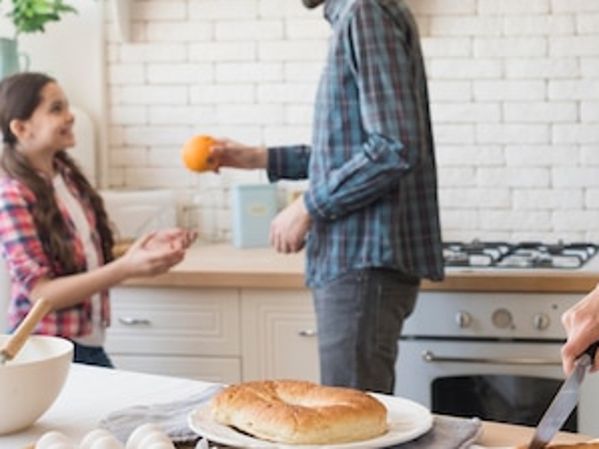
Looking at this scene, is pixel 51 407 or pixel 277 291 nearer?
pixel 51 407

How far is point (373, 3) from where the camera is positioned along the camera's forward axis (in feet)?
11.7

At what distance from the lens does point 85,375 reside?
8.49 ft

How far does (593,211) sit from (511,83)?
1.56 ft

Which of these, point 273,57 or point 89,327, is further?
point 273,57

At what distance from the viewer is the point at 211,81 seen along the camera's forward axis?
16.1 ft

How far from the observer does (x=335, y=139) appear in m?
3.66

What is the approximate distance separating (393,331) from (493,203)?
1.09m

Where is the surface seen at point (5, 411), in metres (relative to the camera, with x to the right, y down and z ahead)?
(-0.42, 0.27, 2.17)

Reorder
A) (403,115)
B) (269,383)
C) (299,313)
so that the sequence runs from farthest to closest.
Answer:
(299,313)
(403,115)
(269,383)

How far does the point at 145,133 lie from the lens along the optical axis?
4981 mm

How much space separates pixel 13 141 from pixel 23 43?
1254 mm

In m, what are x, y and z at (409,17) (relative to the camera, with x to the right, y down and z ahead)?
(0.27, -0.51, 3.67)

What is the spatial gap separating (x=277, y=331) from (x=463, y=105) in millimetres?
997

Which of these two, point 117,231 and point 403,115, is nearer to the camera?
point 403,115

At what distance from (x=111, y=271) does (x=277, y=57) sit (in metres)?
1.41

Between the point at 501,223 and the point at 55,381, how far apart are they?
8.71 ft

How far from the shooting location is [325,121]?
367 cm

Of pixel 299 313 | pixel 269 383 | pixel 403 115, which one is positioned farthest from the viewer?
pixel 299 313

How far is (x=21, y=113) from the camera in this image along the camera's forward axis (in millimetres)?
3804

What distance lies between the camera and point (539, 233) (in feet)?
15.2

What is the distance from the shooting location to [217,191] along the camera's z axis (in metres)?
4.92

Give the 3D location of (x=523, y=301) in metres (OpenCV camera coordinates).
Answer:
(0.61, 0.21, 4.01)
